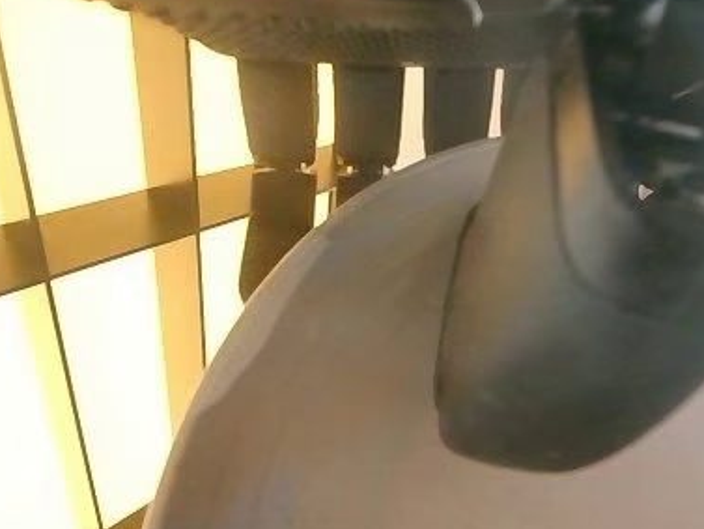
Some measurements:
Question: Estimate how far from the lens the spot at (458, 38) is.
Answer: ~71 mm

Question: Estimate the real-world distance between the spot at (275, 518) and the spot at (490, 328).
Answer: ~65 mm

Question: Which has the larger distance to the camera, the spot at (703, 350) or the spot at (275, 518)?
Answer: the spot at (275, 518)

Question: Camera-to-spot at (490, 328) range?
Answer: ~80 mm

